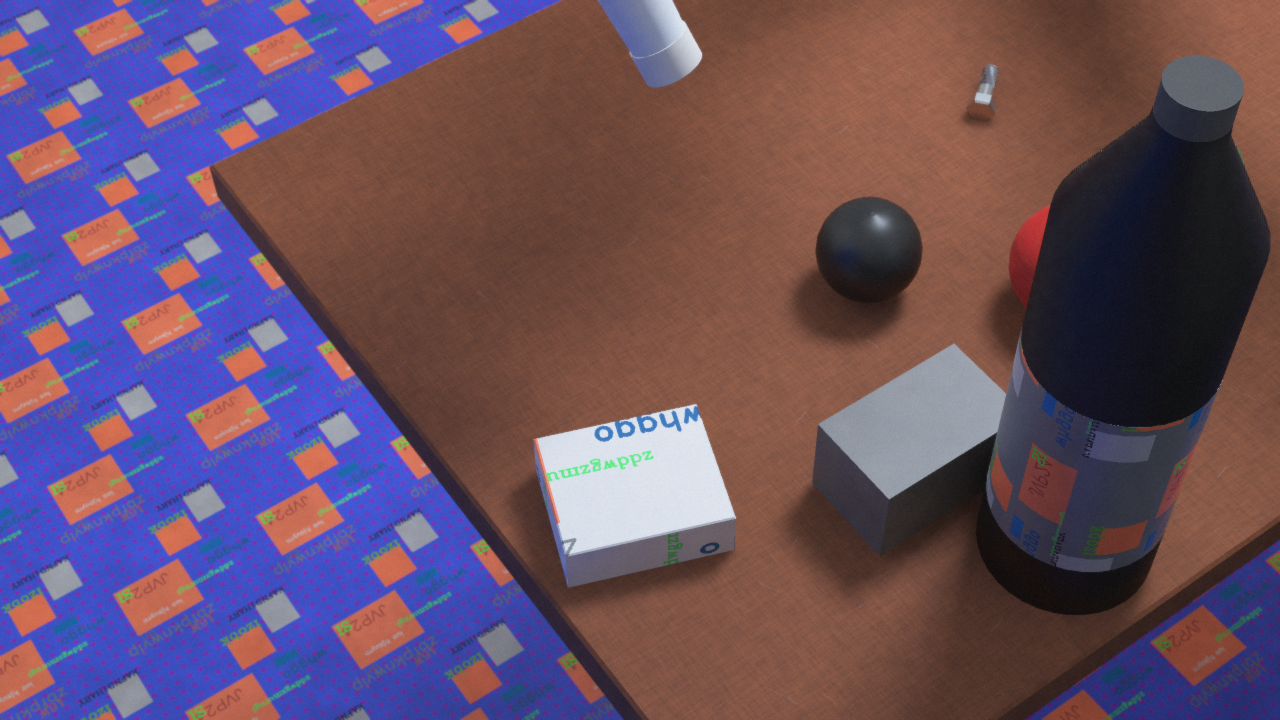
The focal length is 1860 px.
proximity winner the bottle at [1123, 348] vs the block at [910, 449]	The bottle
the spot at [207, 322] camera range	202 centimetres
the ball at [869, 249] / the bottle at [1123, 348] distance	26 centimetres
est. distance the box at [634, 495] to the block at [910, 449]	14 centimetres
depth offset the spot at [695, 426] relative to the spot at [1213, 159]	24 centimetres
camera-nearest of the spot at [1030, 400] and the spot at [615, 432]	The spot at [1030, 400]
